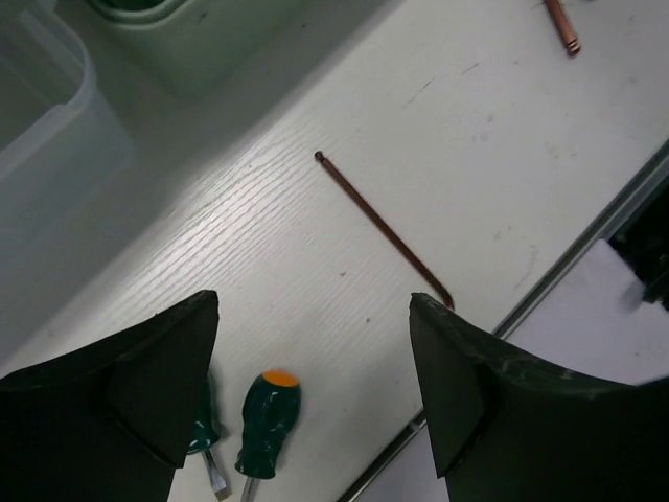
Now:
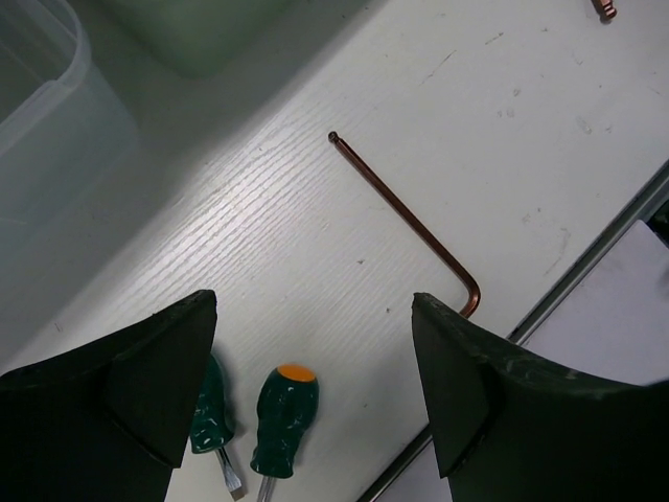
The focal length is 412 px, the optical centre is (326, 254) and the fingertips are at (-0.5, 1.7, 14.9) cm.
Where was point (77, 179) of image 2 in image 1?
[75, 192]
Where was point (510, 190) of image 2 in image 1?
[483, 209]
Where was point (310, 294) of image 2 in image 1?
[295, 304]
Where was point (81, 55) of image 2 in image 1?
[87, 83]
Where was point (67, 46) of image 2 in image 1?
[75, 74]
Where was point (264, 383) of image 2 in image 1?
[250, 388]
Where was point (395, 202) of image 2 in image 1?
[376, 218]
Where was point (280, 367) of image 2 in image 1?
[265, 373]
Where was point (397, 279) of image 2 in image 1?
[377, 291]
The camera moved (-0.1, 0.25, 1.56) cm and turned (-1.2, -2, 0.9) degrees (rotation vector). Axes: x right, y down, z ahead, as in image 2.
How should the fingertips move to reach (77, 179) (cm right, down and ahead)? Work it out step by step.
Match in image 1: (75, 192)
Lens distortion: small, but the point shifts too little to triangulate reliably
Depth: about 22.7 cm
Right of the camera: about -13.9 cm
Down from the camera: about -4.2 cm
From the fingertips = (right, down, depth) - fingertips = (-13.9, -4.2, 22.7) - (-0.5, 1.7, 14.9) = (-13.4, -5.9, 7.8) cm
Between the fingers? no
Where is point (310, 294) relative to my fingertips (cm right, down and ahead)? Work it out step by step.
Match in image 1: (295, 304)
Lens distortion: small
Without the rotation = (295, 304) rotated by (1.2, 2, -0.9) degrees = (310, 296)
Parallax in y = 296 - 294 = 2 px, too small to triangulate
Depth: about 25.5 cm
Right of the camera = (x - centre x) * depth / focal length = (310 - 326) * 25.5 / 412 = -1.0 cm
Down from the camera = (y - centre y) * depth / focal length = (294 - 254) * 25.5 / 412 = 2.5 cm
From the fingertips = (right, down, depth) - fingertips = (-1.0, 2.5, 25.5) - (-0.5, 1.7, 14.9) = (-0.5, 0.8, 10.6) cm
Between the fingers? no
